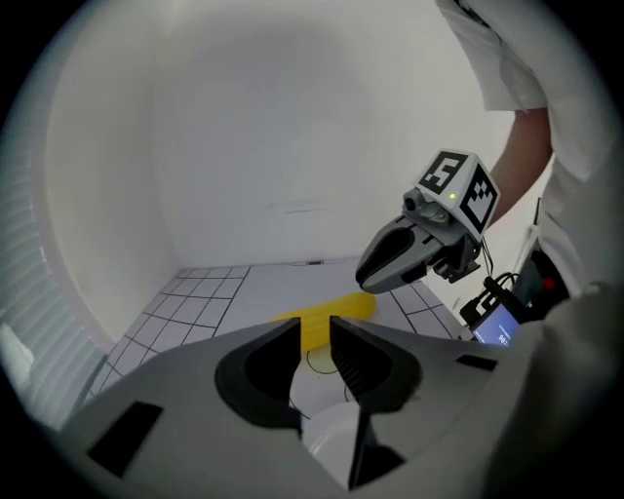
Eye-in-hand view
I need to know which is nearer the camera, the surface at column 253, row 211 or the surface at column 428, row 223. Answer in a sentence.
Of the surface at column 253, row 211 and the surface at column 428, row 223, the camera is closer to the surface at column 428, row 223.

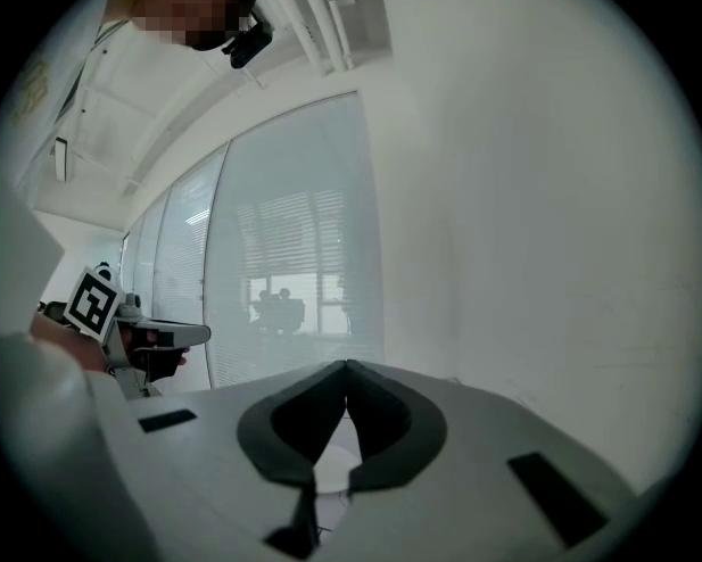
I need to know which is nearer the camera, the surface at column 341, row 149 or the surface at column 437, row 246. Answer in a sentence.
Of the surface at column 341, row 149 and the surface at column 437, row 246, the camera is closer to the surface at column 437, row 246.

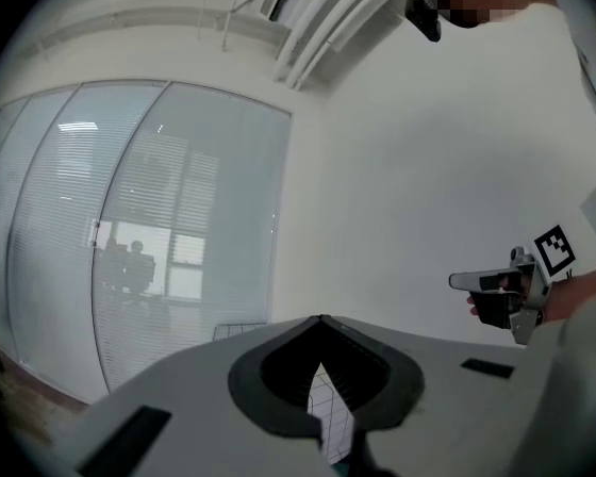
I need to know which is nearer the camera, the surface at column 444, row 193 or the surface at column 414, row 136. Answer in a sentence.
Of the surface at column 444, row 193 and the surface at column 414, row 136, the camera is closer to the surface at column 444, row 193.

